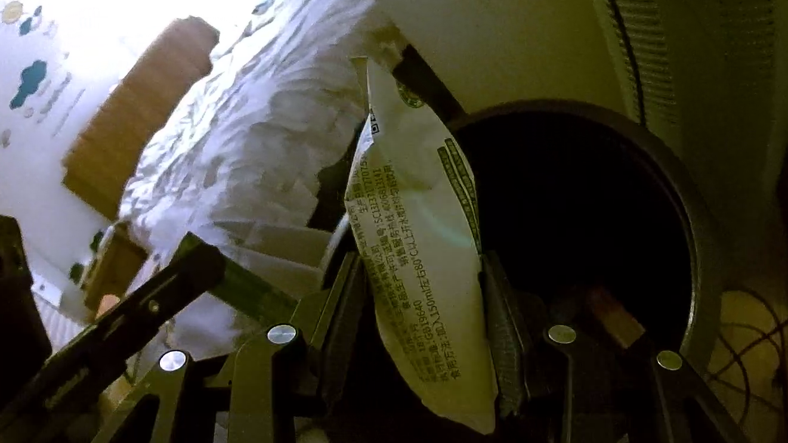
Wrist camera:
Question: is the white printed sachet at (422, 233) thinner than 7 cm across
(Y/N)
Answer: Y

